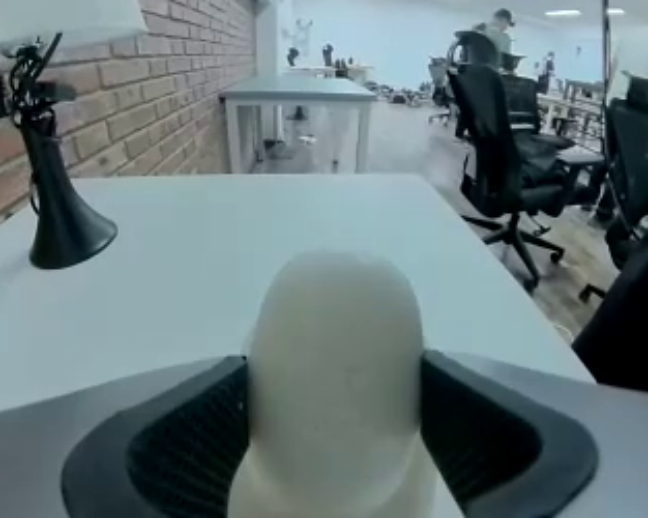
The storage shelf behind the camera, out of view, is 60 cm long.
Prompt: Where along the depth axis is the point at (336, 309), counting from the camera?
Response: Judging by eye, the point at (336, 309) is 106 millimeters from the camera.

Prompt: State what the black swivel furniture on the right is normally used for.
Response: Sitting at a desk

Prompt: Which sits further from the lens, the surface at (133, 7) or the surface at (307, 376)?
Response: From the camera's viewpoint, the farther of the surface at (307, 376) and the surface at (133, 7) is the surface at (133, 7).

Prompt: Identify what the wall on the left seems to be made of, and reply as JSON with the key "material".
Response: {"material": "brick"}

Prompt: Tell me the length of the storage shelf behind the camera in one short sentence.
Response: The storage shelf is 60 cm long.

Prompt: Estimate the distance that separates the surface at (168, 467) and the point at (336, 309).
Response: distance from the surface at (168, 467) to the point at (336, 309) is roughly 69 millimeters

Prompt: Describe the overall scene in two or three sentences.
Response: A gripper holds a pale, rounded object above a white table in a large indoor workspace. A brick wall and a black-based lamp are on the left, and black office chairs stand on the right. Further back there are more tables, assorted equipment and a person wearing a cap.

Prompt: Could you estimate how far the surface at (168, 467) is from the camera?
Response: The distance from the camera to the surface at (168, 467) is 75 millimeters.

